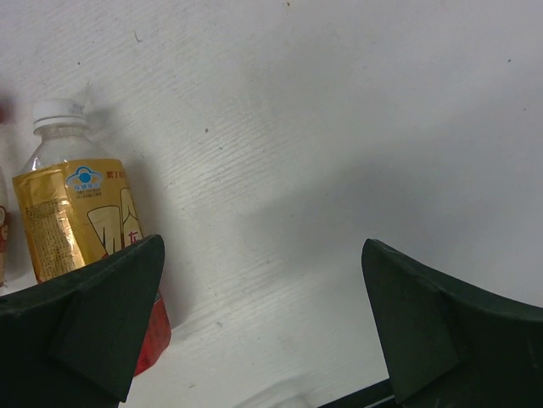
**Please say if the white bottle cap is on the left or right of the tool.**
Going by the photo, left.

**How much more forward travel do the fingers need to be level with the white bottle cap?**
It's 93 mm.

